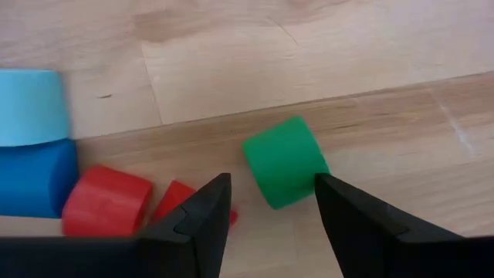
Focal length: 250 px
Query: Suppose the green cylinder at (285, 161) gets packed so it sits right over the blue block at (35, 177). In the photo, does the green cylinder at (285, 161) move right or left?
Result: left
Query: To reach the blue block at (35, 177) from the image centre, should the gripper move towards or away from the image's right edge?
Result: away from
